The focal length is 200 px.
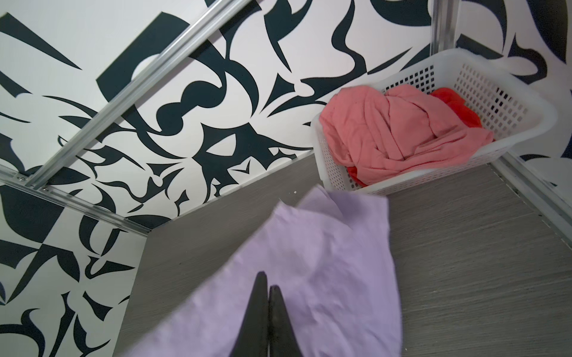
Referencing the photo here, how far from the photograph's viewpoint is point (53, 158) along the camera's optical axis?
58.4 centimetres

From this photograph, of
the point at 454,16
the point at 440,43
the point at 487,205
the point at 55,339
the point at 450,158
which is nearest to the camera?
the point at 450,158

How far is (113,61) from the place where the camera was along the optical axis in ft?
1.402

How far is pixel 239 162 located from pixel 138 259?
2.104 ft

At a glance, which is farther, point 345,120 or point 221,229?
point 221,229

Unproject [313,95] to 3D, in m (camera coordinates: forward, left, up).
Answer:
(0.521, -0.101, 0.207)

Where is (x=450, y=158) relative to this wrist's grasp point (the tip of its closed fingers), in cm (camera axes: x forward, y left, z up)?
(21.5, -27.4, 8.2)

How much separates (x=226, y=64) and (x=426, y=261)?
1.793 feet

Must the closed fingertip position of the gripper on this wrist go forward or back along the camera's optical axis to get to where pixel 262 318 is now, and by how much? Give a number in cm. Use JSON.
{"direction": "back", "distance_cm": 2.6}

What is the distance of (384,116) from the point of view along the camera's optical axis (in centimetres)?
43.1

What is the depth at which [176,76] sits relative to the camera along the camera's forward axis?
46.5cm

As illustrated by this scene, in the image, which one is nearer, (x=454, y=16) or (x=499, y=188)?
(x=499, y=188)

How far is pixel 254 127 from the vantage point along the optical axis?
0.578m

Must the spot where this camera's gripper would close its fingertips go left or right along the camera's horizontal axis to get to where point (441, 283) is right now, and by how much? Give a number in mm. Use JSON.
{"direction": "right", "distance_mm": 280}

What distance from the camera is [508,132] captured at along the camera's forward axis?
1.132 feet

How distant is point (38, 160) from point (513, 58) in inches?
45.08

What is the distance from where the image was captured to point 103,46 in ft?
1.329

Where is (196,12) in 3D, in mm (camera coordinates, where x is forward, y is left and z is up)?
(378, 147, 297)

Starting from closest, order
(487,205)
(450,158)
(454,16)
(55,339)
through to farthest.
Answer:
(450,158)
(487,205)
(454,16)
(55,339)

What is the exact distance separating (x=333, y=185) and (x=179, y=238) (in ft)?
2.061

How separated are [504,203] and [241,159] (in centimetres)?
60.4

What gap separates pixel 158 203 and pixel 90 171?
0.231m

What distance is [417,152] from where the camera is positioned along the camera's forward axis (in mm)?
367

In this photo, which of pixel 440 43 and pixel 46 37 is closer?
pixel 46 37

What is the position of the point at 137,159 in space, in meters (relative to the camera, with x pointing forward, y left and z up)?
(0.631, 0.431, 0.062)

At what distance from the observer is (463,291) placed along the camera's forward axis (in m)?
0.317

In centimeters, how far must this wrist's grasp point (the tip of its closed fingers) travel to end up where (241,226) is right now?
55.8
